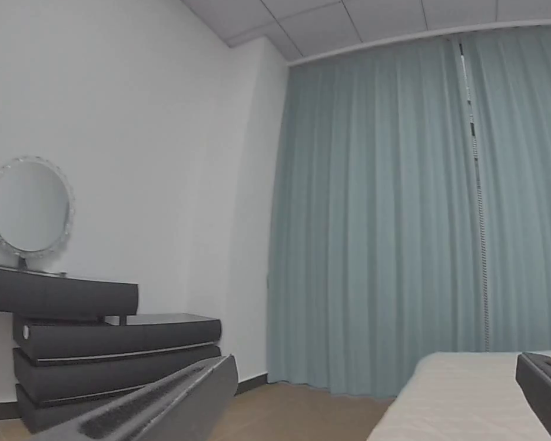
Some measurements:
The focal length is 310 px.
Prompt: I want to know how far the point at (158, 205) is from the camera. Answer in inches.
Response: Depth: 88.8 in.

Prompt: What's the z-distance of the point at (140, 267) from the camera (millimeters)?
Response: It's 2115 mm away.

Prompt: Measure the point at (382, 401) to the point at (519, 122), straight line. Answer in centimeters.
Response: Roughly 221.8 cm.

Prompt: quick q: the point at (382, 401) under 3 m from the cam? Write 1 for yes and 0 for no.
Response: 1

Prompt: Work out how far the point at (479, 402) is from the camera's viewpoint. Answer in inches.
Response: The depth is 28.1 in.

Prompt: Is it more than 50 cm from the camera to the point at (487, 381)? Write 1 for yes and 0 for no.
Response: 1

